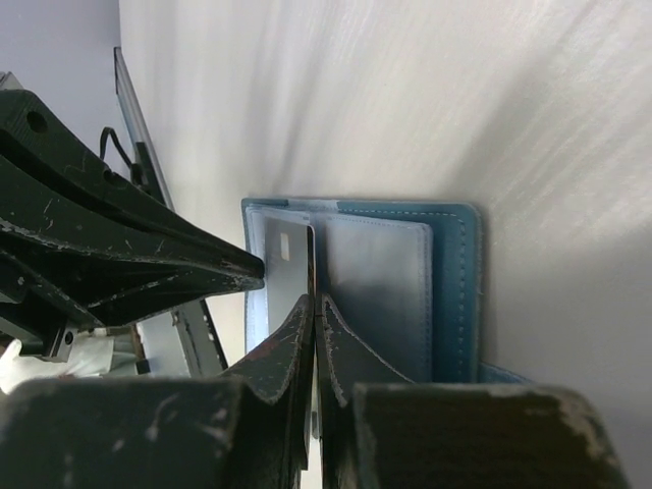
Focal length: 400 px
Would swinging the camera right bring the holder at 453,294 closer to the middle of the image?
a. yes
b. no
a
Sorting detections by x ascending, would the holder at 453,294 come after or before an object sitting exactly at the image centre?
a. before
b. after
b
